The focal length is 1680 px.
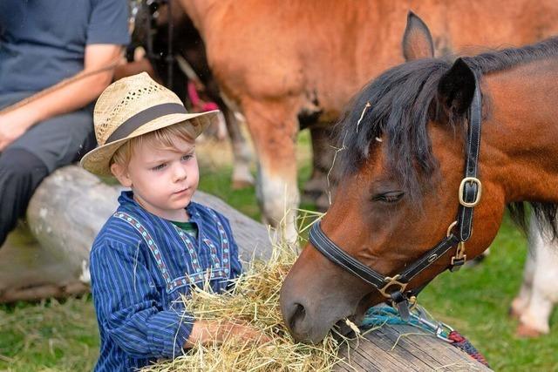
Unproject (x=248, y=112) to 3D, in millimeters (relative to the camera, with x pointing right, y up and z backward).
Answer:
(-184, 448, -10312)

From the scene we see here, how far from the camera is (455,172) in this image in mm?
4637

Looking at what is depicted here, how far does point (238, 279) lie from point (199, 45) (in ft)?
27.2

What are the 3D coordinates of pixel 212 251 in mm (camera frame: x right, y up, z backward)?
(-204, -200, -5148)

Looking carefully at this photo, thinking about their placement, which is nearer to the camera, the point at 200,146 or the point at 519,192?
the point at 519,192

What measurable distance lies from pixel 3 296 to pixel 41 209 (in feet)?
4.01

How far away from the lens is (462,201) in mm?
4625

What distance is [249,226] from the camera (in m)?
7.60

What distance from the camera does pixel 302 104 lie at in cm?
1028

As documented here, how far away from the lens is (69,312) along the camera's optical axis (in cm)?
902

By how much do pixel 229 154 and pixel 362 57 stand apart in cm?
805

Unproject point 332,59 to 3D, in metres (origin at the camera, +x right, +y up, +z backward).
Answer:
(0.33, 0.77, -10.26)

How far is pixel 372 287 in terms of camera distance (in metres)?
4.69

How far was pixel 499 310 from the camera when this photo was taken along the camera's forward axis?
9.85m

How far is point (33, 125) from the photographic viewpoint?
8.09 metres

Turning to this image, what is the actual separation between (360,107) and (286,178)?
5.49 m

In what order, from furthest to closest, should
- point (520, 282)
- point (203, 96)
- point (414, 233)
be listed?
point (203, 96)
point (520, 282)
point (414, 233)

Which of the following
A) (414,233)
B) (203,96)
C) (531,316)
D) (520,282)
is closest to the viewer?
(414,233)

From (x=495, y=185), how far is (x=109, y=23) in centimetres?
408

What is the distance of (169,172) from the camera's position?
485cm

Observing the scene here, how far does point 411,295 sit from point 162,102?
93 centimetres

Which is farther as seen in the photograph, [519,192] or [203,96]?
[203,96]

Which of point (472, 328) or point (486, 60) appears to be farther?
point (472, 328)
